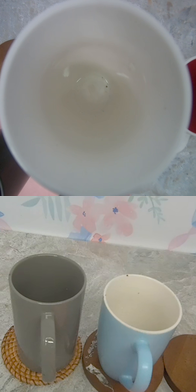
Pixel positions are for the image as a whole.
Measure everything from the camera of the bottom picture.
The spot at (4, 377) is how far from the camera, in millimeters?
Roughly 307 millimeters.
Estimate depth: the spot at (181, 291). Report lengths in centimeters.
Its depth is about 48.4 centimeters.
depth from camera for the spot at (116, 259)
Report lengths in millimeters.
526 millimeters, roughly.
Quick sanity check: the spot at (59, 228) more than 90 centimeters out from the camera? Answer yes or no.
no
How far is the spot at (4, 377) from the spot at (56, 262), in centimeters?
The distance is about 14.6 centimeters.
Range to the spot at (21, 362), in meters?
Looks like 0.317 meters.
